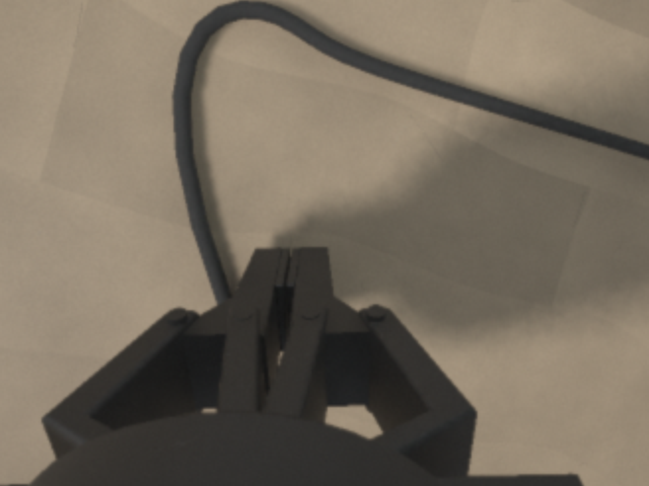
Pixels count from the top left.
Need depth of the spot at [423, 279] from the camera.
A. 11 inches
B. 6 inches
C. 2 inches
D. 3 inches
B

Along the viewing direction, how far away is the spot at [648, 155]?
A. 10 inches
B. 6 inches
B

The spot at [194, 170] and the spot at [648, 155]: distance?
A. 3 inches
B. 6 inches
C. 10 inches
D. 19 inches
B

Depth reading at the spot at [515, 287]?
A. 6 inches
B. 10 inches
A

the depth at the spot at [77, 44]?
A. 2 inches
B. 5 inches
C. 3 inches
B

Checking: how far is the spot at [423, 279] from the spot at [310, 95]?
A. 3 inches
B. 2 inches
A

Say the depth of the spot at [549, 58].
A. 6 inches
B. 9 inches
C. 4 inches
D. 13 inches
A

